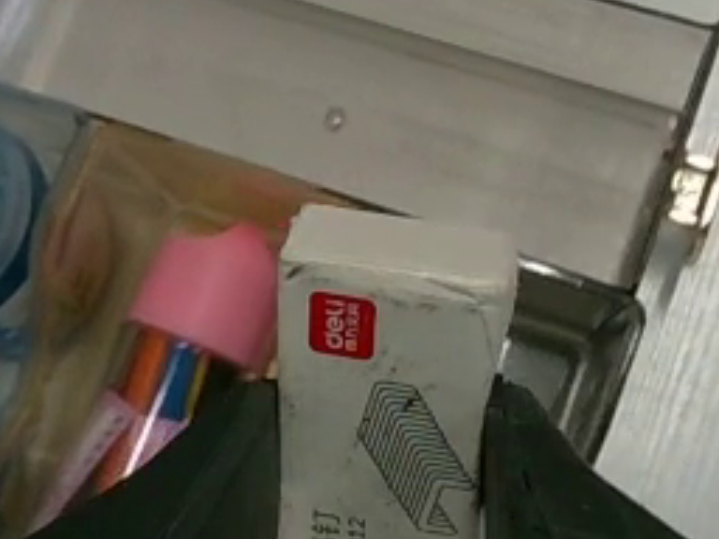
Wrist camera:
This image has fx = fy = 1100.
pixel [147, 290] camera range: 0.322 m
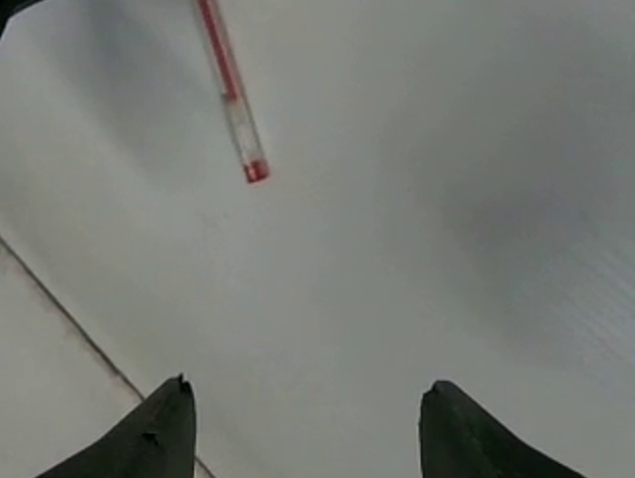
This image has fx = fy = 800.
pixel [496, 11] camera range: 0.257 m
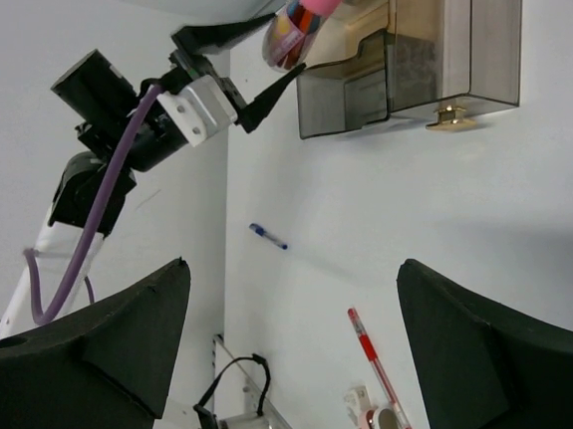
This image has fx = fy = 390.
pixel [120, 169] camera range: 0.367 m
